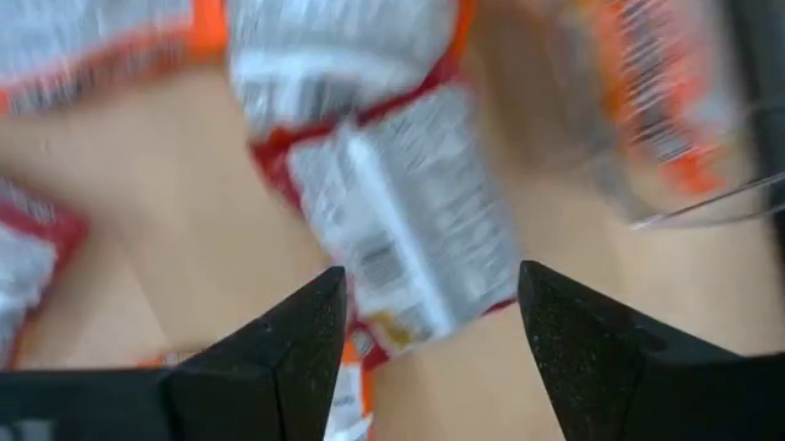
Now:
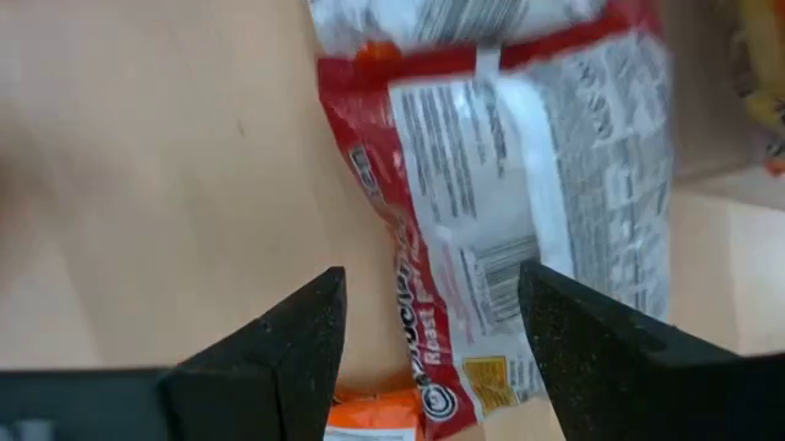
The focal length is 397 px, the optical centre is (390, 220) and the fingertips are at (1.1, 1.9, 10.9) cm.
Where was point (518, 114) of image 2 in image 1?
[362, 157]
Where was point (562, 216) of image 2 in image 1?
[402, 216]
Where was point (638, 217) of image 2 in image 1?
[458, 211]
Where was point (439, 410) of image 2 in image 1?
[362, 349]
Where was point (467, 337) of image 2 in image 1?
[366, 297]
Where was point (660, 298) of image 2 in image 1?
[500, 257]
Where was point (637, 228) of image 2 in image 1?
[455, 219]
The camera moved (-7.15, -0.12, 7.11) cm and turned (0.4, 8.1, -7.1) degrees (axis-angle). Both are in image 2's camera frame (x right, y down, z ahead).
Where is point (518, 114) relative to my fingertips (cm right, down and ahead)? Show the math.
Match in image 1: (362, 157)
Lens distortion: small
With the camera's turn undone = (362, 157) rotated by (-0.4, -8.1, 7.1) degrees = (313, 152)
Parallax in x = 313 - 518 = -205 px
Pixels from centre = 313 - 390 = -77 px
Depth = (focal length · move right - pixels from centre · move ahead) / parallax = (397 · (-7.15) - (-77) · 7.11) / (-205) = (-2838.55 - (-547.47)) / (-205) = -2291.08 / (-205) = 11.2 cm
Right of the camera = (x - centre x) · depth / focal length = (518 - 390) · 11.2 / 397 = 3.6 cm
Down from the camera = (y - centre y) · depth / focal length = (114 - 220) · 11.2 / 397 = -3.0 cm
From the fingertips = (right, down, depth) - fingertips = (3.6, -3.0, 11.2) - (1.1, 1.9, 10.9) = (2.5, -4.9, 0.3) cm
Would the fingertips close on that exact spot? no
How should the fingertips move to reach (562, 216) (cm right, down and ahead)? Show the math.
Match in image 1: (402, 216)
Lens distortion: small
With the camera's turn undone = (402, 216) rotated by (-0.4, -8.1, 7.1) degrees = (346, 217)
Parallax in x = 346 - 562 = -216 px
Pixels from centre = 346 - 390 = -44 px
Depth = (focal length · move right - pixels from centre · move ahead) / parallax = (397 · (-7.15) - (-44) · 7.11) / (-216) = (-2838.55 - (-312.84)) / (-216) = -2525.71 / (-216) = 11.7 cm
Right of the camera = (x - centre x) · depth / focal length = (562 - 390) · 11.7 / 397 = 5.1 cm
Down from the camera = (y - centre y) · depth / focal length = (216 - 220) · 11.7 / 397 = -0.1 cm
From the fingertips = (right, down, depth) - fingertips = (5.1, -0.1, 11.7) - (1.1, 1.9, 10.9) = (4.0, -2.0, 0.8) cm
Would the fingertips close on that exact spot? maybe
